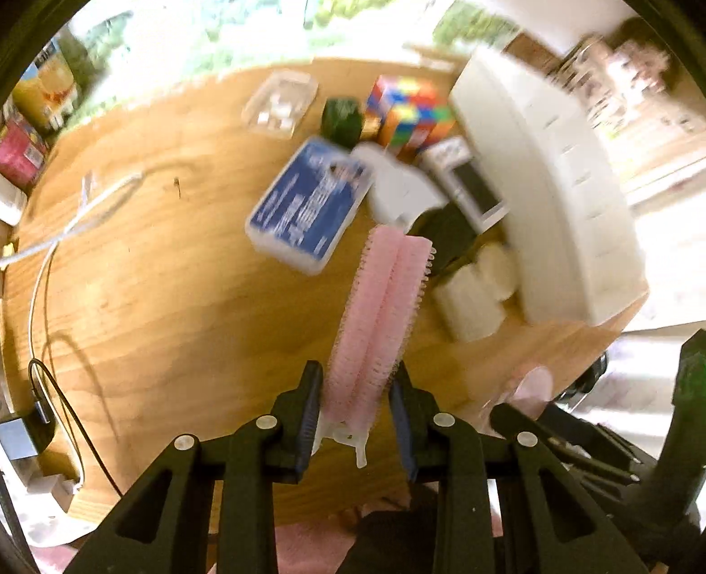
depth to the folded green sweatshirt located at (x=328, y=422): No folded green sweatshirt visible.
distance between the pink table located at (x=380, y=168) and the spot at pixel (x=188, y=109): Pink table not found.
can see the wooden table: True.
